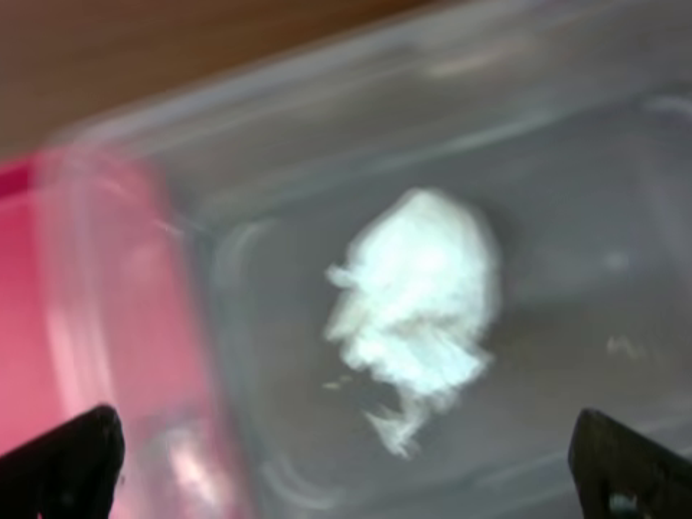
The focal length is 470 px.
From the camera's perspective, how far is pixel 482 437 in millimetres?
228

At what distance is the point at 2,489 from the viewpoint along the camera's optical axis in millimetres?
63

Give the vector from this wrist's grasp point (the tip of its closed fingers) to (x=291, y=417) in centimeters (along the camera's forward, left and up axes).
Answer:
(13.9, 2.7, -4.4)

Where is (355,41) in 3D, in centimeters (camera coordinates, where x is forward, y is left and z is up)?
(26.8, -0.5, 12.6)

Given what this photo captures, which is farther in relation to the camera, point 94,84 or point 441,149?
point 94,84

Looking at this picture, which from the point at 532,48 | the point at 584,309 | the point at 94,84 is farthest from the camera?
the point at 94,84

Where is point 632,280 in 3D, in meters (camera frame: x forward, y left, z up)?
(0.235, -0.145, -0.011)

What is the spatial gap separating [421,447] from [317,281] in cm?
9.7

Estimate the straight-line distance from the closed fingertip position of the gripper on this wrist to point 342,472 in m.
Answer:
0.15

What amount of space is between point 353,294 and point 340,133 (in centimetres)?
8.5

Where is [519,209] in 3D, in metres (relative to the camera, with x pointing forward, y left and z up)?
(0.245, -0.091, 0.026)

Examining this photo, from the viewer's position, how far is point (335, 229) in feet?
0.82

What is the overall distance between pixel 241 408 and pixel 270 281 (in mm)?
66

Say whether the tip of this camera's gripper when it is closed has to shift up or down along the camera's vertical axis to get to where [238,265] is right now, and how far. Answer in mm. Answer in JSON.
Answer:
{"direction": "up", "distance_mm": 31}

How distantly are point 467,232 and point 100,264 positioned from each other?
0.20 m

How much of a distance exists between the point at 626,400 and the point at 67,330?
0.950ft

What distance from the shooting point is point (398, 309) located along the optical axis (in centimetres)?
20.8

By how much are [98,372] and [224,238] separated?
9.7 cm

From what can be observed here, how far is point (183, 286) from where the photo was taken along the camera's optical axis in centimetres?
24.8

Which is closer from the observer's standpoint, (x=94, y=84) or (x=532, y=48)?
(x=532, y=48)

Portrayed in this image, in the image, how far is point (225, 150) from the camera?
24.2 cm

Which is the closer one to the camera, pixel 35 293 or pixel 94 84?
pixel 35 293

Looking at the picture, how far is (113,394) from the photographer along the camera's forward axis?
0.24 metres

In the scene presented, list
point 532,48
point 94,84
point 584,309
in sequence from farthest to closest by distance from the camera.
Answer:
point 94,84 → point 532,48 → point 584,309

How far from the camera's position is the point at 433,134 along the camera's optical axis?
0.810 ft

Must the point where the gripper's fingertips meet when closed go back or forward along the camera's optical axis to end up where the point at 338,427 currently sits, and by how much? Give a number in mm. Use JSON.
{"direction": "forward", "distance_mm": 137}

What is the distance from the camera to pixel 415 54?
261mm
